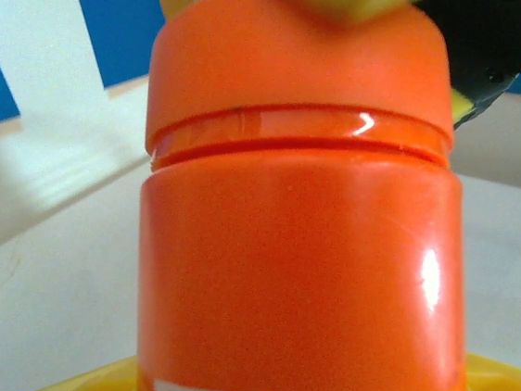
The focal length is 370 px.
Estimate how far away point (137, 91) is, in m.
0.594
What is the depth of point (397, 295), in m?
0.049
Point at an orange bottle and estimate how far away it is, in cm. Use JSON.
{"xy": [301, 305], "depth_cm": 4.8}
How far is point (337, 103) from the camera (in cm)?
4.9
